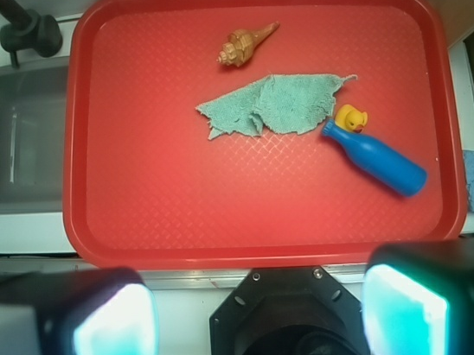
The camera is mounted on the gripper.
Determine whether the duck is narrower than 8 centimetres. Answer yes or no. -> Yes.
Is the breadth of the bottle smaller than 2 centimetres? Answer yes or no. -> No.
Please, the length of the bottle? (in cm) A rough figure will do. -> 11
Along the viewing direction, how far away is the tray? (in cm) A rough figure will do. -> 30
What distance separates the tray located at (172, 225) from the duck located at (351, 118)? (in cm) A rough figure will do. -> 22
